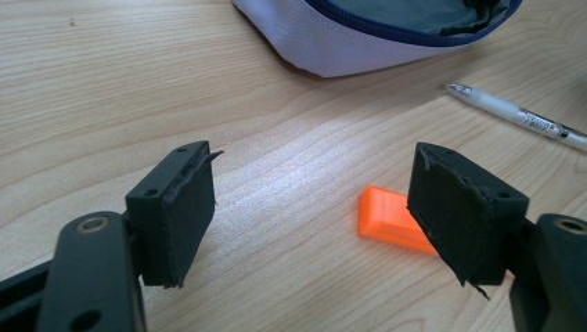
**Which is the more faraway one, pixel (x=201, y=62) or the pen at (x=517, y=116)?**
The pen at (x=517, y=116)

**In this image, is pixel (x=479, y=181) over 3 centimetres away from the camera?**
Yes

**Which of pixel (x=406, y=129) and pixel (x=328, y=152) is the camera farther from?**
Pixel (x=406, y=129)

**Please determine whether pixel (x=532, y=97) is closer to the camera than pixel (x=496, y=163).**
No

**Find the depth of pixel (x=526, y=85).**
24.9 centimetres

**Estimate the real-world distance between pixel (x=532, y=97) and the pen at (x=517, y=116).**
5.2 centimetres

